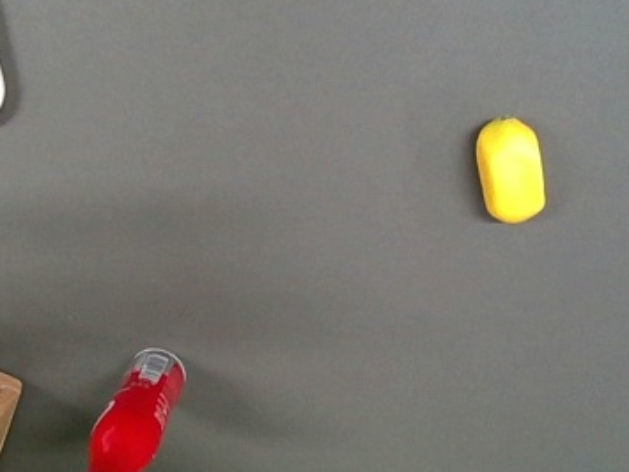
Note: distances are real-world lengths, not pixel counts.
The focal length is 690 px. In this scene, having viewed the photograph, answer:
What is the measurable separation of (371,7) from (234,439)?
0.404m

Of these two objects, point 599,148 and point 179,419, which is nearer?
point 599,148

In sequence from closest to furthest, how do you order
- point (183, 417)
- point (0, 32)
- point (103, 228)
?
point (0, 32), point (103, 228), point (183, 417)

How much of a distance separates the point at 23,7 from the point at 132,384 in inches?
12.21

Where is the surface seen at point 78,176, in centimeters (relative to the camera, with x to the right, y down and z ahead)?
(-19.7, -4.9, 56.4)

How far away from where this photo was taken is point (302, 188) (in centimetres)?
56.5

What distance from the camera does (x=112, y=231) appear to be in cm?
57.9

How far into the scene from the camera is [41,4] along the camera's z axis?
0.521 m

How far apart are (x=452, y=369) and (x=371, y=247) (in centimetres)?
14.0

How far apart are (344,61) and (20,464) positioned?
49.6 cm

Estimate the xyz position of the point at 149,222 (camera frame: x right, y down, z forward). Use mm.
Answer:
(-140, -11, 576)

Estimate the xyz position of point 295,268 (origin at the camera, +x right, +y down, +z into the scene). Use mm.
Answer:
(-17, 29, 588)

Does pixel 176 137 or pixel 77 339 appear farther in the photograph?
pixel 77 339

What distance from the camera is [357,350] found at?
612 mm

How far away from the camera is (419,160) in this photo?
556 mm

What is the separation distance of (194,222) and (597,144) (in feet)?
1.092

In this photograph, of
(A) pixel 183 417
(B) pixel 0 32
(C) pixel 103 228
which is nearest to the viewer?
(B) pixel 0 32

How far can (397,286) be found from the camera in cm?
59.2

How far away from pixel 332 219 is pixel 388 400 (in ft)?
0.598

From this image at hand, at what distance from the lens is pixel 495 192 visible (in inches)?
20.54

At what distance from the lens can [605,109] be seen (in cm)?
54.1

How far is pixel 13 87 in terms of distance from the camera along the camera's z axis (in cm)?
54.1

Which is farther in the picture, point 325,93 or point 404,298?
point 404,298
